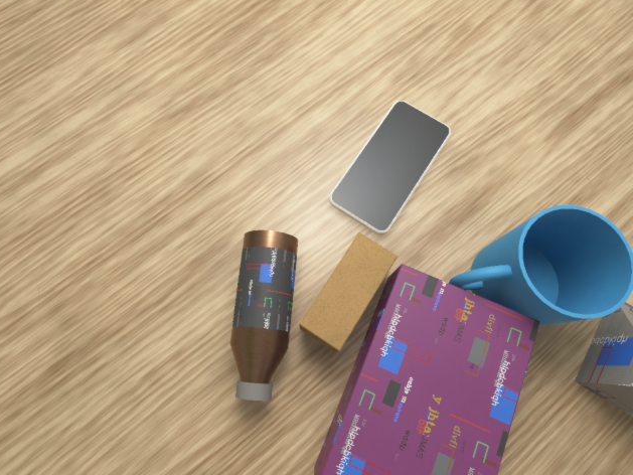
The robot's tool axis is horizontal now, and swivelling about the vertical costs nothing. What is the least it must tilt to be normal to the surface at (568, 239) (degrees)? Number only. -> 0
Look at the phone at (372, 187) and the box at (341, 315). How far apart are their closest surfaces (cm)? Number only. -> 2.5
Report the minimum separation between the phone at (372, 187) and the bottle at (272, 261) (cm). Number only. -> 5.6
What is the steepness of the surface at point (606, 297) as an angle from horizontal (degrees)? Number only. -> 90
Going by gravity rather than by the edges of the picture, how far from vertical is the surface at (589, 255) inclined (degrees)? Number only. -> 0
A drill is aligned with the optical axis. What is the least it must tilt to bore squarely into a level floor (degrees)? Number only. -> 16
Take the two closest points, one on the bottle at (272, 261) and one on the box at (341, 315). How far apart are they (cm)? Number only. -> 0.8
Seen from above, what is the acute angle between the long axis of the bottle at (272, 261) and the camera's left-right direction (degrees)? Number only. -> 86
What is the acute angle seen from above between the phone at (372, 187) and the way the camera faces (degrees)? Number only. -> 29
